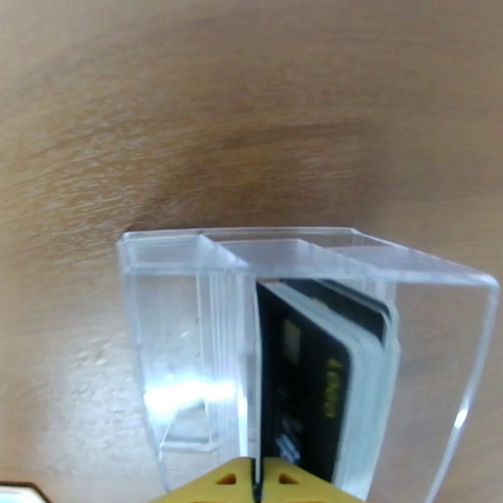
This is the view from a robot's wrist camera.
Input: Ignoring horizontal offset, is the card holder at <190, 280> down or up from the dark vip card at <307, 363> in the frame?
Output: up
Input: in the image, relative to the card holder at <190, 280>, is the dark vip card at <307, 363> left or right?
Output: right
Input: Does the dark vip card at <307, 363> have to move farther from or closer to the camera to get to the card holder at <190, 280>?
Output: farther
